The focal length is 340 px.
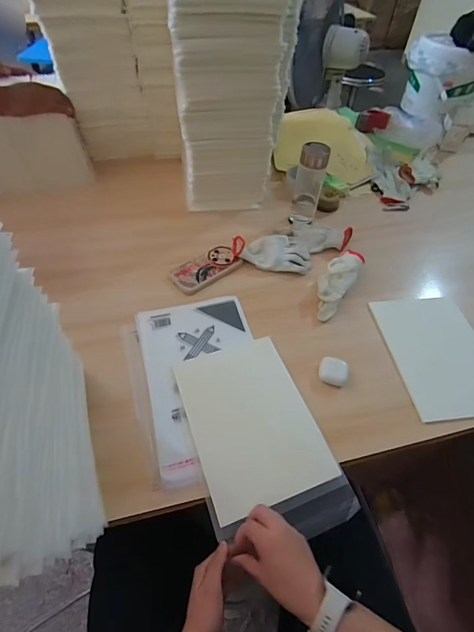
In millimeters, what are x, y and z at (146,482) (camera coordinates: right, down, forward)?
(-125, 230, 472)

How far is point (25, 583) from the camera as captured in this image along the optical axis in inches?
37.44

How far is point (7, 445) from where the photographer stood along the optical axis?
0.252 metres

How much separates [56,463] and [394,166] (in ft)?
3.540

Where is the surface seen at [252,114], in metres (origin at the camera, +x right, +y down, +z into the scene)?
(0.031, -0.411, 0.693)

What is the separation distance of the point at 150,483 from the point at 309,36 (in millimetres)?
1375

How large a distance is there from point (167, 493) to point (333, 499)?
230 millimetres

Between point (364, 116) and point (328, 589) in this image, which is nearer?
point (328, 589)

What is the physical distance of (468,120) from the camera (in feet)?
3.257

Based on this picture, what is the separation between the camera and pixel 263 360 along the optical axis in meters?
0.601

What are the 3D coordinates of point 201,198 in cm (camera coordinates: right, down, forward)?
(-8.8, -29.3, 85.2)

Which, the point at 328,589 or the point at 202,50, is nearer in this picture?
the point at 328,589

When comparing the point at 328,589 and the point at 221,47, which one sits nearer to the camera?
the point at 328,589

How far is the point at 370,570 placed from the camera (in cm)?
50.5

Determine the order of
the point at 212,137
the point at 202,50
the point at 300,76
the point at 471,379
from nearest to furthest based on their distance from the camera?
the point at 202,50, the point at 212,137, the point at 471,379, the point at 300,76

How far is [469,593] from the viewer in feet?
2.603

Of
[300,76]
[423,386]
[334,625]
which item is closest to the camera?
[334,625]

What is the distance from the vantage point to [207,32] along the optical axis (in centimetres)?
56.8

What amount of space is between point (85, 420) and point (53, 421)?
15.7 centimetres

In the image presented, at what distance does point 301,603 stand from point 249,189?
0.793 meters

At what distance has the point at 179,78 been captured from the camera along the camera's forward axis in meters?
0.624

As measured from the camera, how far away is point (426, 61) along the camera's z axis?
3.246 feet

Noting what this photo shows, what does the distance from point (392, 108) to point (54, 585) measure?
182.0 centimetres
